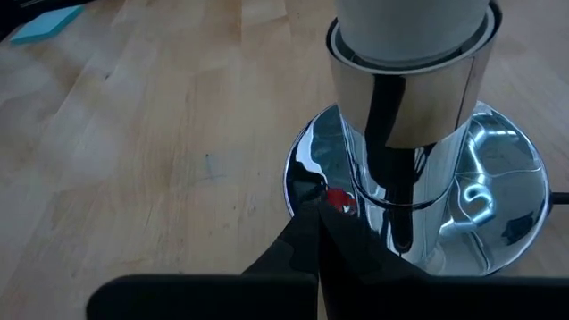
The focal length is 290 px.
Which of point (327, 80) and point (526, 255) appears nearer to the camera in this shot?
point (526, 255)

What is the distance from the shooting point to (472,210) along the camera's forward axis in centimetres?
11.2

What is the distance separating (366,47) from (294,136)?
4.35 inches

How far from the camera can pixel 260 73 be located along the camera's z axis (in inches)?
8.56

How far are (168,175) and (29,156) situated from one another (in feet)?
0.456

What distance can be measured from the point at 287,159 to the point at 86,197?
0.435 ft

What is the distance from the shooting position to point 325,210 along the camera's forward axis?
0.097 meters

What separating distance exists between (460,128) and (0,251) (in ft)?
0.803

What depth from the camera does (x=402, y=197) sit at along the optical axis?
0.288ft

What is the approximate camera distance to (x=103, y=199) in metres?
0.178

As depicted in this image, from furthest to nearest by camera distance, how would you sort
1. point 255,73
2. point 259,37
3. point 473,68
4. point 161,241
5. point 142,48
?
point 142,48 > point 259,37 > point 255,73 > point 161,241 > point 473,68

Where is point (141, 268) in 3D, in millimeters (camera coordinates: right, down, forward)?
(-71, 54, 143)

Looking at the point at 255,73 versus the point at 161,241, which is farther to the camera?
the point at 255,73

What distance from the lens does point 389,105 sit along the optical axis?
0.215 feet

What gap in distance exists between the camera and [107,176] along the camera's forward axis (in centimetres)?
19.0

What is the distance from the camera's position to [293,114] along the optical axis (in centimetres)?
18.2

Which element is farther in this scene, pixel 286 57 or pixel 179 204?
pixel 286 57

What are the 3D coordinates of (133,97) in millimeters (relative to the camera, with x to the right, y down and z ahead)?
(-126, -52, 242)

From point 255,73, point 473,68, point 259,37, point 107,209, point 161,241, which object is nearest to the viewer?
point 473,68

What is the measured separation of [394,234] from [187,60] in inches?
9.11

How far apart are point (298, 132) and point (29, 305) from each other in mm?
166

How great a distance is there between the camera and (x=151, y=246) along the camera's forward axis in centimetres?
15.0

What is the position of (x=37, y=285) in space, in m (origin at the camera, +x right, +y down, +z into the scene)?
(-0.130, 0.066, 0.152)
